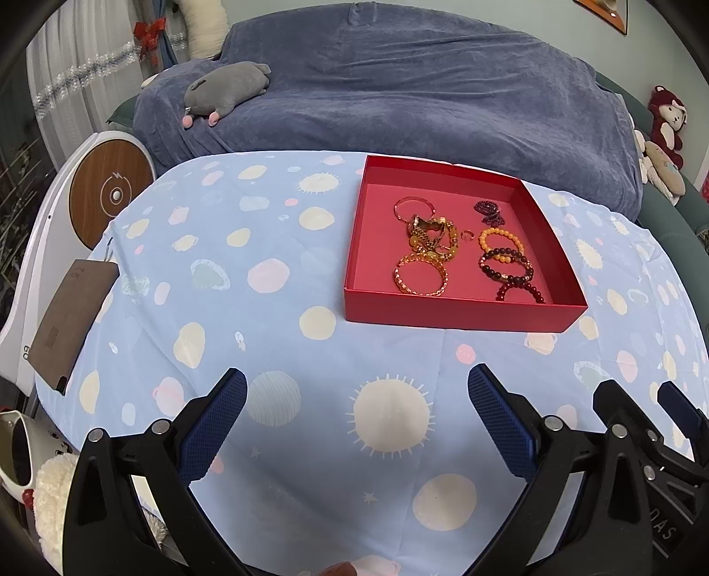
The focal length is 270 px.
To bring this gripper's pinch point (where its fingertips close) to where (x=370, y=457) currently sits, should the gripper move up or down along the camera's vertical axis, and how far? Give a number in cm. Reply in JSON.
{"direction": "down", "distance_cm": 9.2}

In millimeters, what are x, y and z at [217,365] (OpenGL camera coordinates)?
(-124, -70, -217)

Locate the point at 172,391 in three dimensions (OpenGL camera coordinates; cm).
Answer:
(-16.0, -9.1, -18.8)

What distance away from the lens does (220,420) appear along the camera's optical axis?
7.5 centimetres

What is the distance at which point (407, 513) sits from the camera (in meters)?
0.14

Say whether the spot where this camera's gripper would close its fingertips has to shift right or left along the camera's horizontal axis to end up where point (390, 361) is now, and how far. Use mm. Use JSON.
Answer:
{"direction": "right", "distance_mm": 30}

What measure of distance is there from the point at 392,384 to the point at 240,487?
15.0 cm

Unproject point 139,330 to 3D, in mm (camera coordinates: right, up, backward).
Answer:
(-228, -45, -219)

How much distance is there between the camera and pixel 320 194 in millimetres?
375

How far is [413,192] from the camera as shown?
37.6 cm

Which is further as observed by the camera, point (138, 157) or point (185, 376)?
point (138, 157)

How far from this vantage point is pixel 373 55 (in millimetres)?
882

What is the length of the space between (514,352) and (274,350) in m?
0.22

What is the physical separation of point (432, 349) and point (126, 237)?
0.49 metres

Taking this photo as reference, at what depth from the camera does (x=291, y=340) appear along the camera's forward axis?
0.24m

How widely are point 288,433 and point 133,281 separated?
11.19 inches

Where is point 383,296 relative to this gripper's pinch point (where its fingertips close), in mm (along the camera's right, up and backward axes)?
(23, 28, -79)

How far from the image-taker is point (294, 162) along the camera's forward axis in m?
0.45

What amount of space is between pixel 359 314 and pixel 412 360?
0.201 feet

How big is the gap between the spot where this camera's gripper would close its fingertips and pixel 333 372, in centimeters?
9.6

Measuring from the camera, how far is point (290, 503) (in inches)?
5.85

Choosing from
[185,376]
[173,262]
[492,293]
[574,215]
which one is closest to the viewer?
[185,376]

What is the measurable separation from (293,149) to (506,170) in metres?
0.73

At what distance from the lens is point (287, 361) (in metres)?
0.22

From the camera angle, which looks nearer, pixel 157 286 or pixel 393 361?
pixel 393 361

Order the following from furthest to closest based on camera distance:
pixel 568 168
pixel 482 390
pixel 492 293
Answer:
1. pixel 568 168
2. pixel 492 293
3. pixel 482 390

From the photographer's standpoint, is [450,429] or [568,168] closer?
[450,429]
